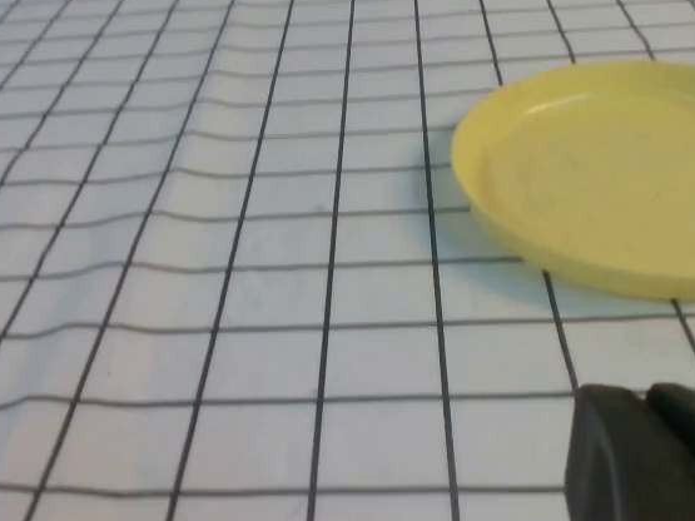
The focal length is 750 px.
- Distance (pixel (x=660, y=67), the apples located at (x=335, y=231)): No apples in this image.
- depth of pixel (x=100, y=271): 0.368m.
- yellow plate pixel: (x=611, y=173)
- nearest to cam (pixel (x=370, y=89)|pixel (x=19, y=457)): Pixel (x=19, y=457).
